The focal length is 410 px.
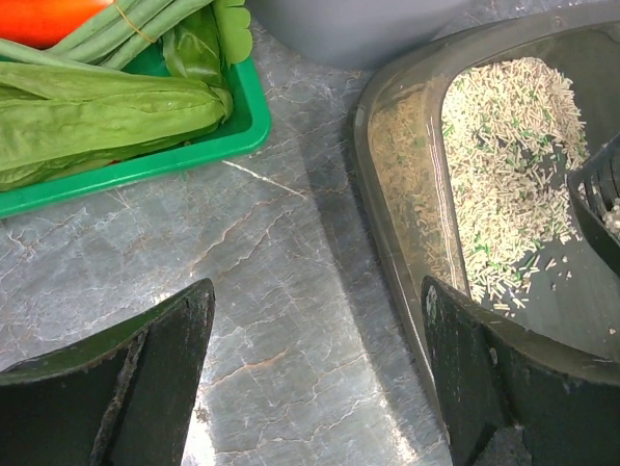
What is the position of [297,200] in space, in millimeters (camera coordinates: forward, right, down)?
(316, -9, -25)

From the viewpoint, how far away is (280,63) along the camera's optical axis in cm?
32.4

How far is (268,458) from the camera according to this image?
0.294 meters

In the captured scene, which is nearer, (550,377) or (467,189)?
(550,377)

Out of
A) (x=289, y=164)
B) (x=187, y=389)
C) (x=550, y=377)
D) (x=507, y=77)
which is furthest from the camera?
(x=507, y=77)

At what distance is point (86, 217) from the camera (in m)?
0.287

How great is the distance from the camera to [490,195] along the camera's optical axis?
337 mm

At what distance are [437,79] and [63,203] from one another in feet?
0.843

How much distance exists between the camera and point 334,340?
1.020ft

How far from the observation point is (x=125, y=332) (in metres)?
0.096

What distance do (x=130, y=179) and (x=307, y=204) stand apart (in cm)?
13.0

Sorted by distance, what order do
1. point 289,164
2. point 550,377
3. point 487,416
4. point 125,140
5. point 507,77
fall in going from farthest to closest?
point 507,77 > point 289,164 > point 125,140 > point 487,416 > point 550,377

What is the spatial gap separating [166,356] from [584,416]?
9.0cm

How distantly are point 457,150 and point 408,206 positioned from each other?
0.407ft

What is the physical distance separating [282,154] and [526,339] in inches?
9.98

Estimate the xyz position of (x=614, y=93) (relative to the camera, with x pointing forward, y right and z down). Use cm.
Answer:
(33.5, 25.8, -11.9)

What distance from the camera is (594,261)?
358 millimetres

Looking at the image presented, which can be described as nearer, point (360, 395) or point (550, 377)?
point (550, 377)

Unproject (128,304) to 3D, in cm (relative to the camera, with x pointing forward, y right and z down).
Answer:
(28.7, -12.7, 5.0)

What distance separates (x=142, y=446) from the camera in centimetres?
9.0

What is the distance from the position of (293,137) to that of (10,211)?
0.189 metres

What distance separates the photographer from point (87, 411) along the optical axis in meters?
0.070

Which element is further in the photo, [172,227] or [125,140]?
[172,227]
